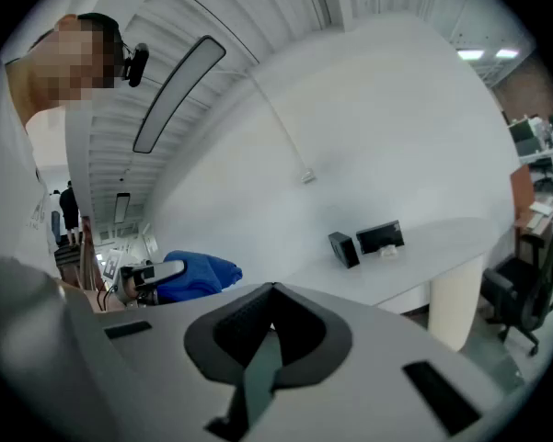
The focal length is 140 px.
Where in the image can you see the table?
(437, 244)

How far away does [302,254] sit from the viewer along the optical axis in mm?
1013

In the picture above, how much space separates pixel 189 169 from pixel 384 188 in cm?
191.8

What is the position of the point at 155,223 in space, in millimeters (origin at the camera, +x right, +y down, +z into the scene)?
(-2362, 67, 2189)

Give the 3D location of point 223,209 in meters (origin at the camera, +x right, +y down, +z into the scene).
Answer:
(-0.514, -0.106, 1.284)

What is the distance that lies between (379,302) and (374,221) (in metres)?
0.575

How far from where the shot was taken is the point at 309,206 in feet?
3.088

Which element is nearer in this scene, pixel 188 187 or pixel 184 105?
pixel 184 105

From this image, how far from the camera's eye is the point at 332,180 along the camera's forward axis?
851 mm

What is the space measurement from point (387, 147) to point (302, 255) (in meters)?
0.934

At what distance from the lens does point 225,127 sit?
44.54 inches

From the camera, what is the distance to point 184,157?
147.4 centimetres

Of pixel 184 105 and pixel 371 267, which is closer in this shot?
pixel 371 267

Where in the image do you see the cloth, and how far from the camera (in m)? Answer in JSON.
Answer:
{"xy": [196, 272], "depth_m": 0.199}

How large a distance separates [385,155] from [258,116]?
38.95 inches

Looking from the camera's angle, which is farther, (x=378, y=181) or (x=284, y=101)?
(x=284, y=101)

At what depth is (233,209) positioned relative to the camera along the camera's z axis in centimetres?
123.0

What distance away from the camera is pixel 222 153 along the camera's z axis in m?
1.192

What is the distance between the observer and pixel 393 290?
0.364 meters
